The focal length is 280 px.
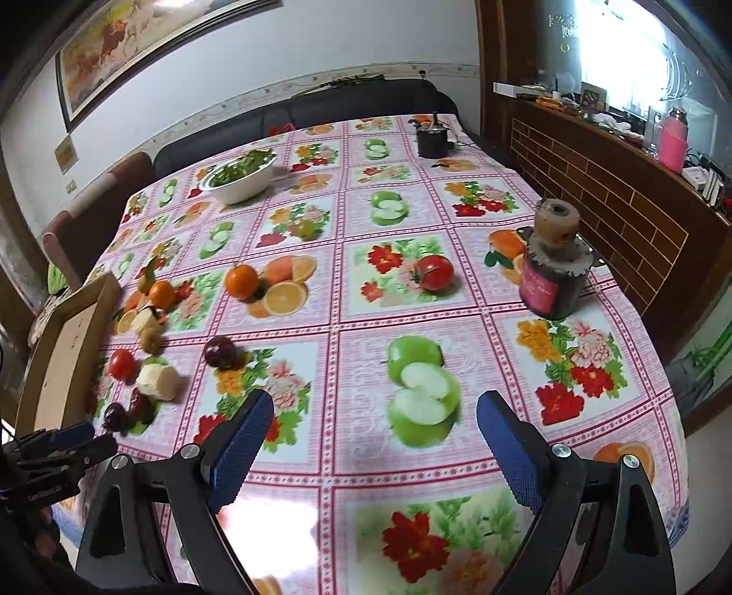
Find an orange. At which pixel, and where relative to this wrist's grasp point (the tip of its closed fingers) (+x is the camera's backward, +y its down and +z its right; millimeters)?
(241, 282), offset (-119, -68, -127)

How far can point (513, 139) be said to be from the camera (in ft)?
3.388

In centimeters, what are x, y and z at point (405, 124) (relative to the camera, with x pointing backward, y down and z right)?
(-53.2, -43.4, 7.1)

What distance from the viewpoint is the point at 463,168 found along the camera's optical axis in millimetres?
392

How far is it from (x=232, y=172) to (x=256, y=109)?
1.314m

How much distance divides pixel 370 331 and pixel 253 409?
140 millimetres

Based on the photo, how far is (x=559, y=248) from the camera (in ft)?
0.555

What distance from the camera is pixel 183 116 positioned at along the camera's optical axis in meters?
1.167

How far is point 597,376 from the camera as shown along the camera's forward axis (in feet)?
0.529

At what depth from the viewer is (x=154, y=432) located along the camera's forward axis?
0.560 ft

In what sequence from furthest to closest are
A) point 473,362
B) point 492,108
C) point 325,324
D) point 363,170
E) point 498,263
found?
point 492,108 > point 363,170 > point 498,263 > point 325,324 > point 473,362

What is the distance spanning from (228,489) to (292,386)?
0.133 metres

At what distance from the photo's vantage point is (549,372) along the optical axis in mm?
174

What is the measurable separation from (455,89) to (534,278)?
1.654 metres

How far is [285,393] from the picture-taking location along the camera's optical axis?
7.50 inches

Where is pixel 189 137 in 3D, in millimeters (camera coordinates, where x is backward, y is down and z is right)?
(-1196, -1090, -1137)

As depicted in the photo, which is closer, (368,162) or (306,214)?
(306,214)

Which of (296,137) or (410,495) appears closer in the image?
(410,495)
